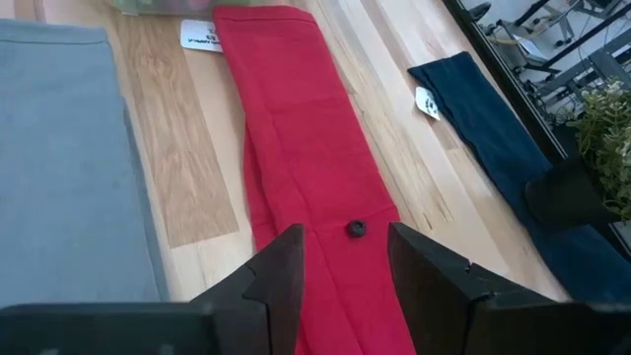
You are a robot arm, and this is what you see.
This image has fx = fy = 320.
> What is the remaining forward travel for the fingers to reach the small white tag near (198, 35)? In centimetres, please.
Roughly 21.5 centimetres
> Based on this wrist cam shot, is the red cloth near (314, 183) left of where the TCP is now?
Yes
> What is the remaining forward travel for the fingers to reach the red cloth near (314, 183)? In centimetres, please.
Roughly 14.5 centimetres
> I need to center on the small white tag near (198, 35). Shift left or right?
Left
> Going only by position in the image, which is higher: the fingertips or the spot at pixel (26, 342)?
The fingertips
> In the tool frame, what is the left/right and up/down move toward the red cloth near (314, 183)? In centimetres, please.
Left 1.3 centimetres, down 3.9 centimetres
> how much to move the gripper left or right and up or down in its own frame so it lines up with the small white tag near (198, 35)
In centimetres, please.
Left 11.6 centimetres, up 7.6 centimetres
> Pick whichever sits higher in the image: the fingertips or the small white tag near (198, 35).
The small white tag near (198, 35)
